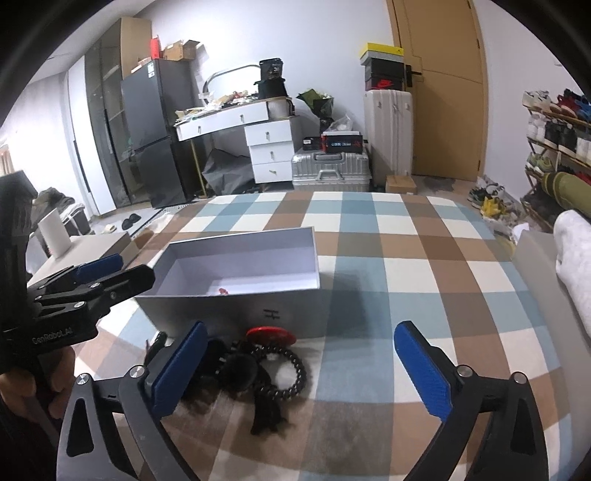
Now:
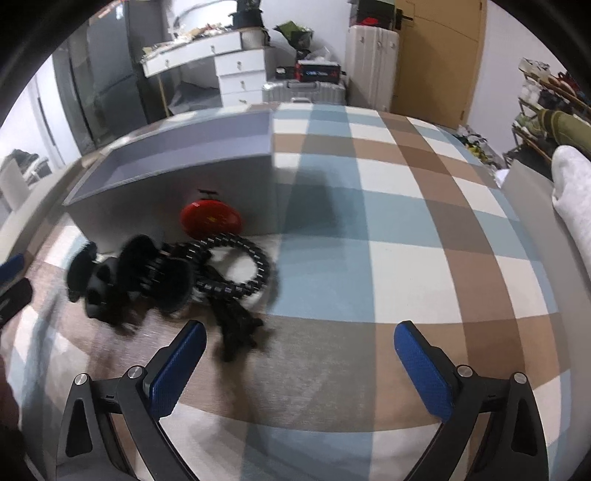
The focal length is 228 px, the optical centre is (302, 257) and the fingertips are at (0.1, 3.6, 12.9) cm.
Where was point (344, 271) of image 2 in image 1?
[372, 365]
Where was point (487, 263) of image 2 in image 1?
[491, 342]
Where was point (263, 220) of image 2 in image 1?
[311, 327]
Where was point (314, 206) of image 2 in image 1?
[349, 312]
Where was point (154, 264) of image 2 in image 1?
[225, 357]
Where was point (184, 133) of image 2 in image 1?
[238, 241]
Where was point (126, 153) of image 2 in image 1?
[183, 248]
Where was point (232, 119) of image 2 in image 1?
[280, 233]
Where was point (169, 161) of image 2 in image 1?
[226, 265]
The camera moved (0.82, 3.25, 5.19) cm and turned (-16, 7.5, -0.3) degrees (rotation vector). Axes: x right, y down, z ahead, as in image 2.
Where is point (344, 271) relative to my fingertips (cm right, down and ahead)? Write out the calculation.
Same point in image 1: (372, 365)
Lens distortion: too large to triangulate
Depth by eye ≈ 14.7 cm
Right of the camera = (x - centre x) · depth / focal length = (344 - 302) · 14.7 / 228 = 2.7 cm
Down from the camera = (y - centre y) · depth / focal length = (271 - 257) · 14.7 / 228 = 0.9 cm
Offset = (right, down, depth) - fingertips = (2.7, 0.9, 14.7) - (0.1, 3.6, 12.9) = (2.6, -2.7, 1.8) cm
Would the fingertips close on that exact spot? no
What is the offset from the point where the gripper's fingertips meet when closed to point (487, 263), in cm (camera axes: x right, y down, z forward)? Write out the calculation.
Same point in image 1: (491, 342)
Lens distortion: too large to triangulate
Depth by eye ≈ 15.0 cm
Right of the camera ≈ 16.2 cm
Down from the camera ≈ 0.5 cm
Offset = (right, down, depth) - fingertips = (16.2, 0.5, 15.0) - (0.1, 3.6, 12.9) = (16.1, -3.1, 2.1) cm
Would the fingertips close on that exact spot? no
